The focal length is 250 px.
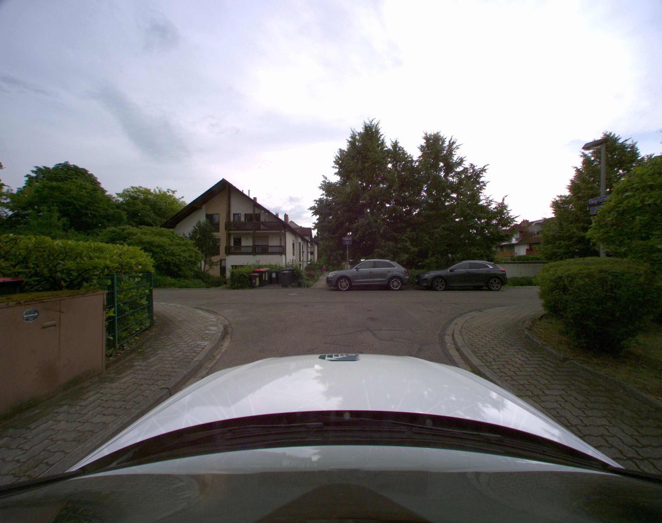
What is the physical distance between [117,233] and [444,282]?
20869 mm

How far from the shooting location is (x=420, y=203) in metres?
16.7

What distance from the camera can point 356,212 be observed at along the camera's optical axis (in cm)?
1628

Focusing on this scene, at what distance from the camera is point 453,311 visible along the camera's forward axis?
7.34 meters

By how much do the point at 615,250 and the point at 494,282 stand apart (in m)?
10.6

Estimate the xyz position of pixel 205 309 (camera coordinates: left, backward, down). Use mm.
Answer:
(4467, -8492, 1660)

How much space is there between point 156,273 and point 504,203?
19.4 metres

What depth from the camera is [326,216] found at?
18298 mm

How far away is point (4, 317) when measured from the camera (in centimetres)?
224

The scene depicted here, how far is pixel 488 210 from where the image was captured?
15671 mm

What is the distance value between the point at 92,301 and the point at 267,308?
538 centimetres

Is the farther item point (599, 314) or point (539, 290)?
point (539, 290)

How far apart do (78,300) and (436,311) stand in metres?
7.59

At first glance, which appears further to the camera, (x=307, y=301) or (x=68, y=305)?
(x=307, y=301)

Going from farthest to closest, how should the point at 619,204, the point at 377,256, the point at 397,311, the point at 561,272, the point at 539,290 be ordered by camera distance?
the point at 377,256 > the point at 397,311 > the point at 539,290 > the point at 561,272 > the point at 619,204

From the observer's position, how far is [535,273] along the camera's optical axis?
4417 millimetres

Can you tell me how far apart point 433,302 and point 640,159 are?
22.1 feet

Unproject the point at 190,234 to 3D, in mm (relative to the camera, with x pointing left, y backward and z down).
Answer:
(14239, -24311, -2452)

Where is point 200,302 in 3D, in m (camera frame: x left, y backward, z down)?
(5.21, -9.53, 1.63)

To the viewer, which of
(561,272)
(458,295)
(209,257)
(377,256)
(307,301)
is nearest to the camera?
(561,272)

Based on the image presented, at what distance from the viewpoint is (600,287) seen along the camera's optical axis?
3693mm

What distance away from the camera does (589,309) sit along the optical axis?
3794 millimetres

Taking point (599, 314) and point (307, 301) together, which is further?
point (307, 301)
